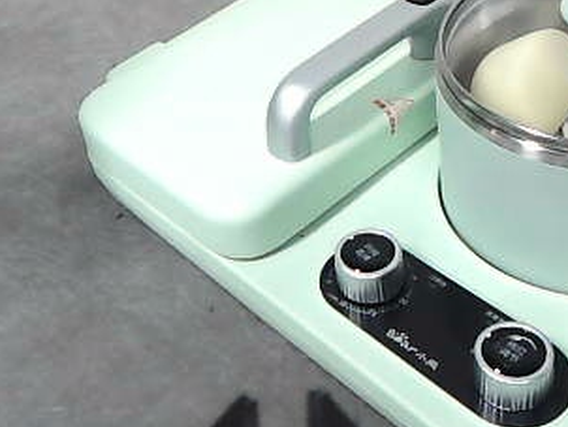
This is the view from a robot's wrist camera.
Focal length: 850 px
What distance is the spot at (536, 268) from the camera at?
about 39.7 centimetres
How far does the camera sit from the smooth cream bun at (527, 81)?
about 41.3 centimetres
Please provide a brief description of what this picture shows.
The picture shows a mint-green countertop appliance on a grey surface, with a silver-handled lid, two control knobs on a black panel, and a metal-rimmed pot containing a smooth cream-coloured item.
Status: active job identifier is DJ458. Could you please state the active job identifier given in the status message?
The active job identifier is DJ458.
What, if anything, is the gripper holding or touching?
The gripper does not appear to be holding or touching anything.
